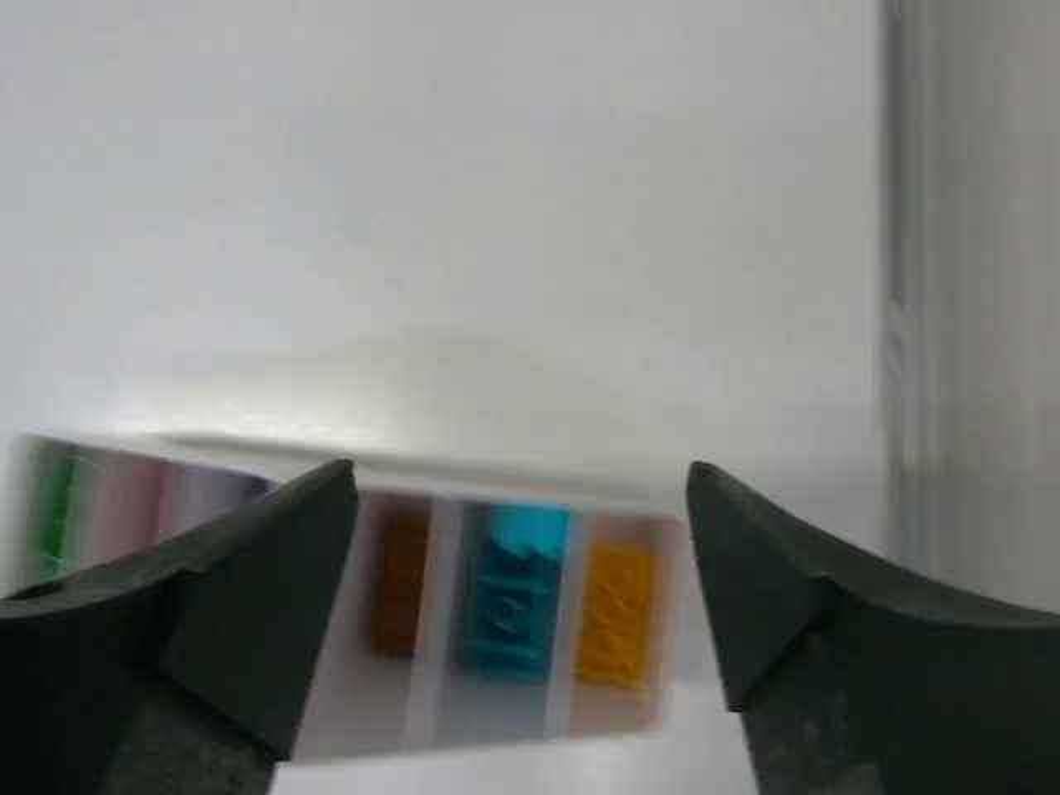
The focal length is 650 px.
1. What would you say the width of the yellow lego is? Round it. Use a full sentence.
The estimated width of the yellow lego is 0.04 m.
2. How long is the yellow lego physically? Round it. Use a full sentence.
The estimated length of the yellow lego is 0.07 m.
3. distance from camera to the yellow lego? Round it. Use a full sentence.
Looking through the camera, the yellow lego is about 0.33 m away.
